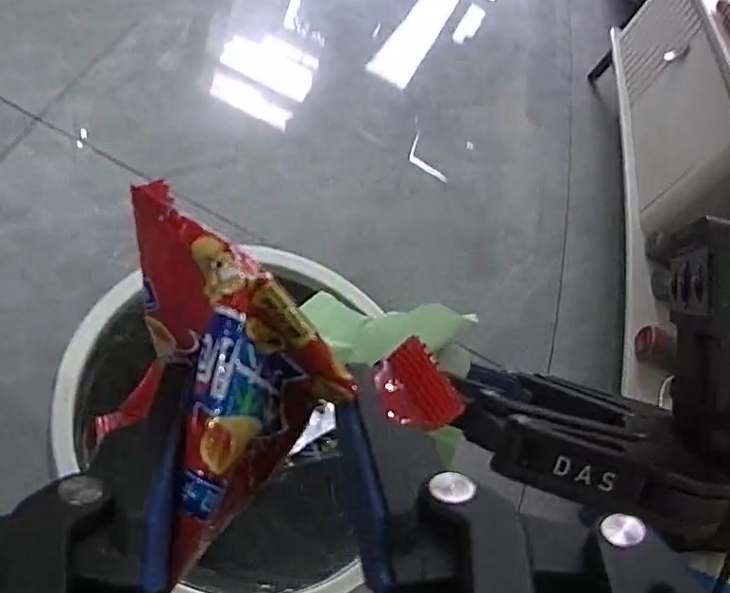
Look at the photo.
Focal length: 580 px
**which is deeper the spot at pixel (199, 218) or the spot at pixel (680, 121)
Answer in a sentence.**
Of the two, the spot at pixel (199, 218) and the spot at pixel (680, 121), the farther is the spot at pixel (680, 121).

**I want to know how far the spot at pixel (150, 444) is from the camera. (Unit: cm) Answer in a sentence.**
The distance between the camera and the spot at pixel (150, 444) comes out to 9.5 cm.

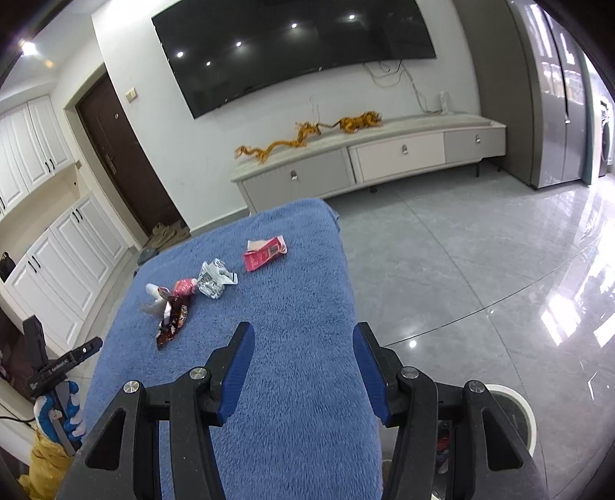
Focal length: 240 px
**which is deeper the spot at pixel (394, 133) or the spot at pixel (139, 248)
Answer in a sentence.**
Of the two, the spot at pixel (394, 133) and the spot at pixel (139, 248), the farther is the spot at pixel (139, 248).

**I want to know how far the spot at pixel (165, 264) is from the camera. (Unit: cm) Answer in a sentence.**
The distance between the camera and the spot at pixel (165, 264) comes out to 57.3 cm.

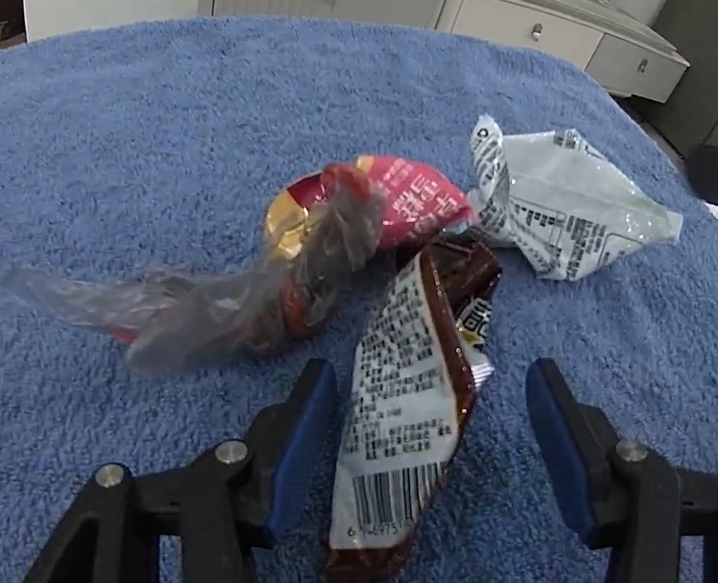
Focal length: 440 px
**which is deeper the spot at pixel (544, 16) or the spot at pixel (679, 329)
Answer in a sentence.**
Of the two, the spot at pixel (544, 16) and the spot at pixel (679, 329), the farther is the spot at pixel (544, 16).

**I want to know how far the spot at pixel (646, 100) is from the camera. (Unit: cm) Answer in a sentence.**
The distance between the camera and the spot at pixel (646, 100) comes out to 153.1 cm.

